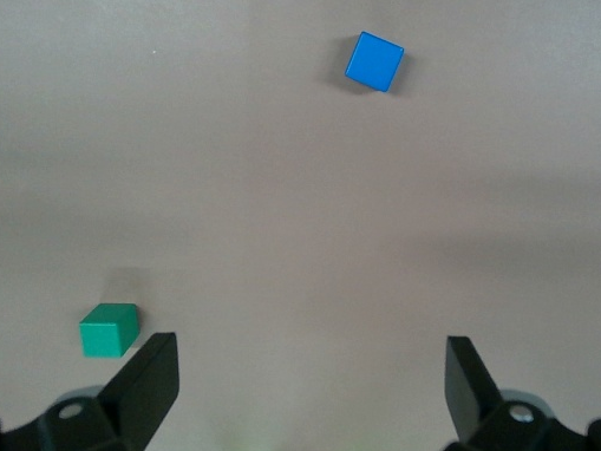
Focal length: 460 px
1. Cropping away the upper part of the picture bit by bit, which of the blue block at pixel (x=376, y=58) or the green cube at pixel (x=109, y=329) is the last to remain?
the green cube
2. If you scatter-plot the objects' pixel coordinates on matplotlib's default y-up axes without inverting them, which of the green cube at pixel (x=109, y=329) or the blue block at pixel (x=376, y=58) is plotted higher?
the green cube
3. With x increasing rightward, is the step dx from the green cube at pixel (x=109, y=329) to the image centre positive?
yes
